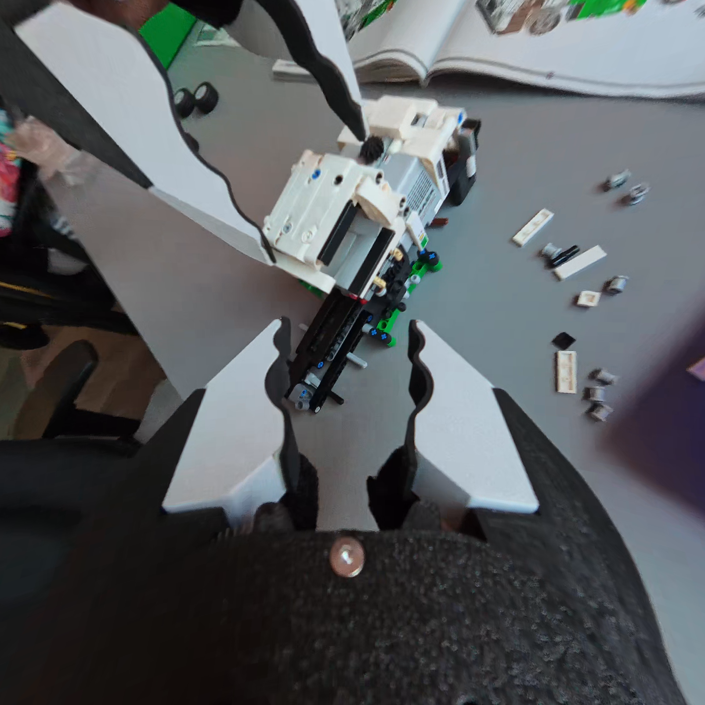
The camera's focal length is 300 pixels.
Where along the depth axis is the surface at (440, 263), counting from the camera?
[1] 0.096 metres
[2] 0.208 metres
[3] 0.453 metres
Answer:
2
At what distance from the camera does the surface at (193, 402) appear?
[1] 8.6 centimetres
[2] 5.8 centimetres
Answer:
1
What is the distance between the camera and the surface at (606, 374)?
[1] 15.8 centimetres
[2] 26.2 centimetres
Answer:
1
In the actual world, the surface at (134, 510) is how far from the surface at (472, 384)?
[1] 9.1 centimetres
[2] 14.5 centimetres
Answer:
1
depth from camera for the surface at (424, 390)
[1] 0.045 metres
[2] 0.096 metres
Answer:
2
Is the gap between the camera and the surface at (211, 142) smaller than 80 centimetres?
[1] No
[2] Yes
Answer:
2
